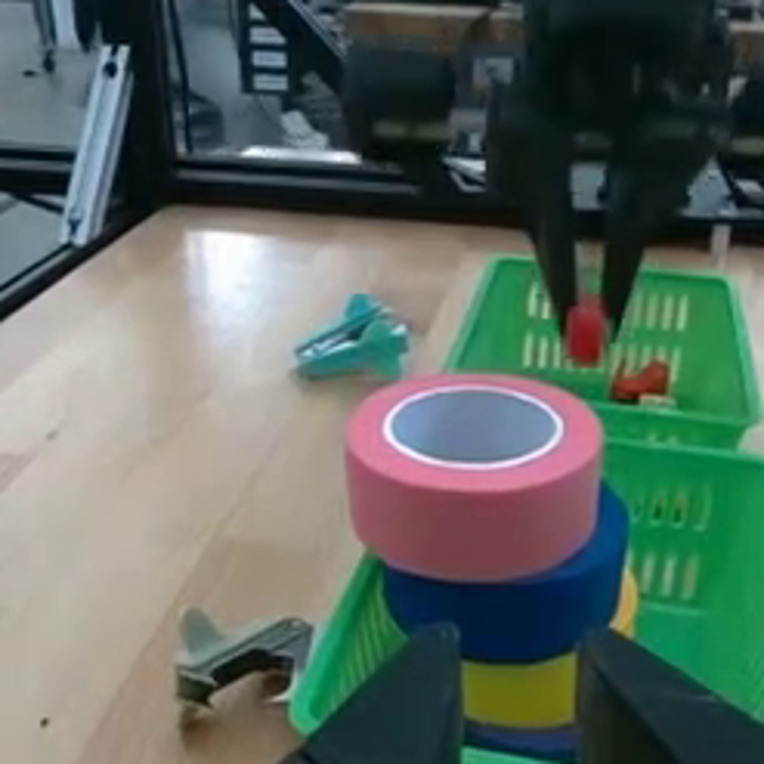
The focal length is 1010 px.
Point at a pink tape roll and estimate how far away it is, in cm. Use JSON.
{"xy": [474, 443], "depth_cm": 24.2}
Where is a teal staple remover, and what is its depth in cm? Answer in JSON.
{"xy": [363, 344], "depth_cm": 49.2}
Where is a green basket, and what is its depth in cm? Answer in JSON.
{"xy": [706, 499], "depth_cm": 32.7}
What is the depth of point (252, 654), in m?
0.29
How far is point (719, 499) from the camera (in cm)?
32.6
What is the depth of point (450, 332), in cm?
54.3
